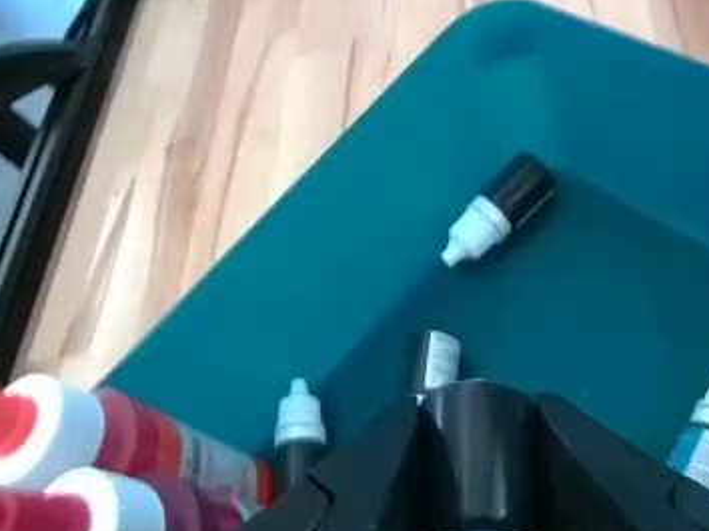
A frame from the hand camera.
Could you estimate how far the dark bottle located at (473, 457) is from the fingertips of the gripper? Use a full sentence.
Right now, the dark bottle located at (473, 457) is 18 millimetres from the gripper tips.
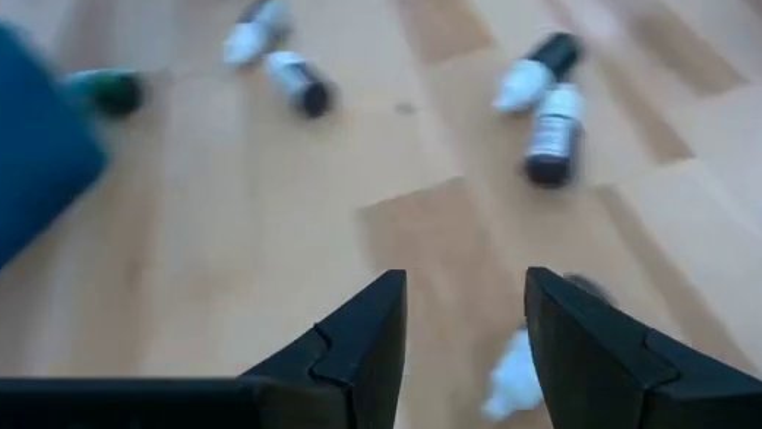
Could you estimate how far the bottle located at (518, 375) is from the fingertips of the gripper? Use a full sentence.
Right now, the bottle located at (518, 375) is 39 millimetres from the gripper tips.
